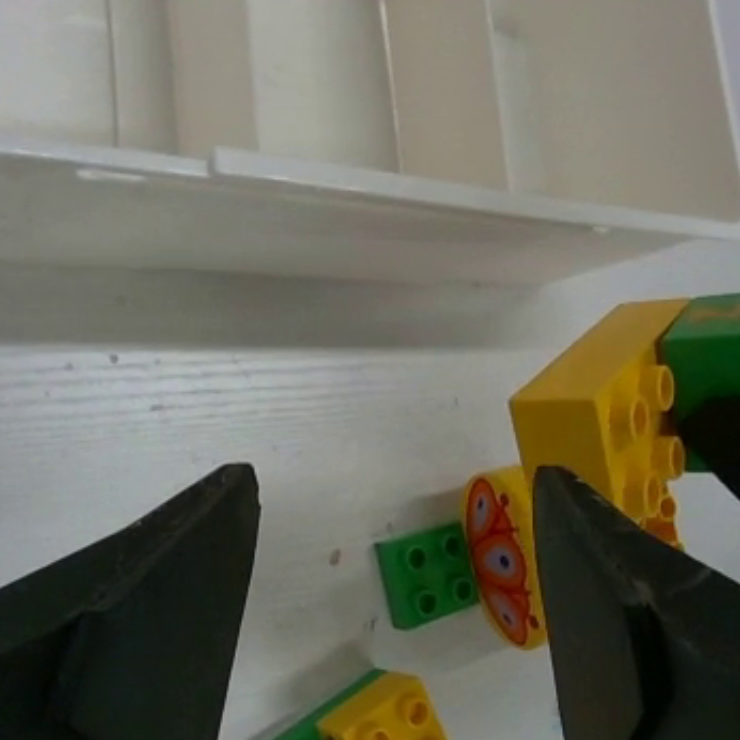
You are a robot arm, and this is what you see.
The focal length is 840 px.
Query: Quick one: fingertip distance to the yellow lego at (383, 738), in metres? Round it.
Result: About 0.14m.
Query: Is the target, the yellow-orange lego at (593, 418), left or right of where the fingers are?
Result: Right, judging by the image.
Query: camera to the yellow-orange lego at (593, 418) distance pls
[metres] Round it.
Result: Depth: 0.16m.
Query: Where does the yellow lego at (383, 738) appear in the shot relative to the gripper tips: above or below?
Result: In the shot, the yellow lego at (383, 738) is below the gripper tips.
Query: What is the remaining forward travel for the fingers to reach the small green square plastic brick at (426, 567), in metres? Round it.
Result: Around 0.06m to go.
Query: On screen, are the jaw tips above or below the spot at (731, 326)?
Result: In the photo, the jaw tips are below the spot at (731, 326).
